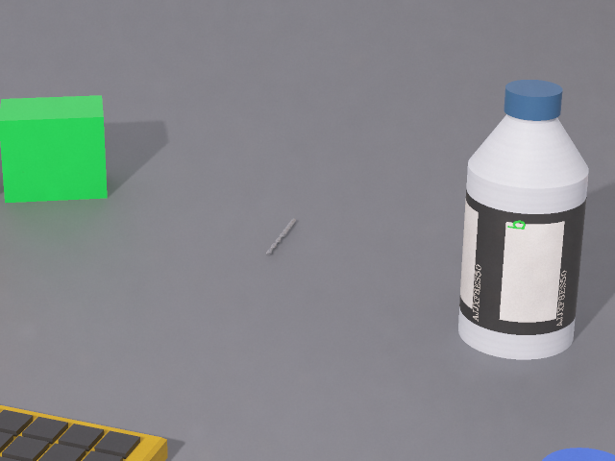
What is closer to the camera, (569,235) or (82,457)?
(82,457)

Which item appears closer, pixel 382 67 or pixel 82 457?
pixel 82 457

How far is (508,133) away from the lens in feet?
2.57

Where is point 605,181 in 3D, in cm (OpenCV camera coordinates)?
(21.2, -3.5, 106.1)

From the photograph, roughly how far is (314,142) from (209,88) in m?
0.15

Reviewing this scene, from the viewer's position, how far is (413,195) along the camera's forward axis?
1031 millimetres

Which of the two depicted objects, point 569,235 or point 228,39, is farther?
point 228,39

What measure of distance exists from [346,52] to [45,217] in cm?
44.0

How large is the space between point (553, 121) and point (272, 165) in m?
0.34

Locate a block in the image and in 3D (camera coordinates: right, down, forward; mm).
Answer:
(53,149), at (-171, -54, 1001)

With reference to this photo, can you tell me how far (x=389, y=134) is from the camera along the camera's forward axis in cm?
114.4

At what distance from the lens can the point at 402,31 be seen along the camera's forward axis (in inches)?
55.53

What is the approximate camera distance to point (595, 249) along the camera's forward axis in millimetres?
951

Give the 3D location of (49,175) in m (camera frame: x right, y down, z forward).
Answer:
(-0.174, -0.037, 1.008)

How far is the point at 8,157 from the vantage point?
1.00 metres

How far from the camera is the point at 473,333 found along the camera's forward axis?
32.41 inches

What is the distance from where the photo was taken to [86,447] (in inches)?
27.42

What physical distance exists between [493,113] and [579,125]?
0.229 ft
